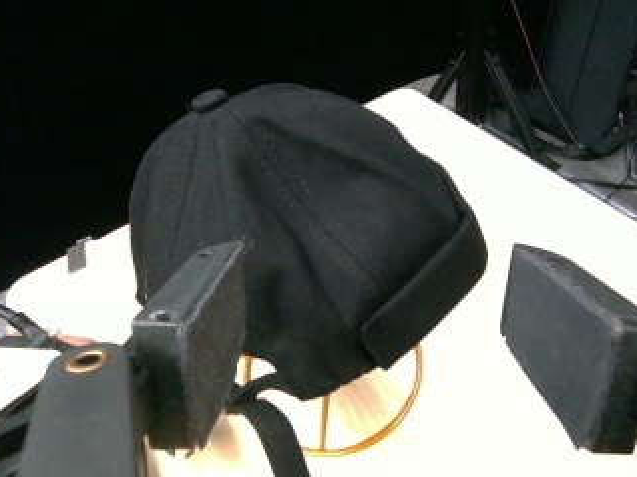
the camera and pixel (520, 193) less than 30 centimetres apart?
nope
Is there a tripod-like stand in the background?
Yes, there is.
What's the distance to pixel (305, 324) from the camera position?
18.2 centimetres
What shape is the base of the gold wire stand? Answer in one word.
Round
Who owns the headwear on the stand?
I can't tell from the photo who owns it.
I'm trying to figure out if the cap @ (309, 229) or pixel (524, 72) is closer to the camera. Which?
the cap @ (309, 229)
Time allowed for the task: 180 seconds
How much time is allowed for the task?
180 seconds
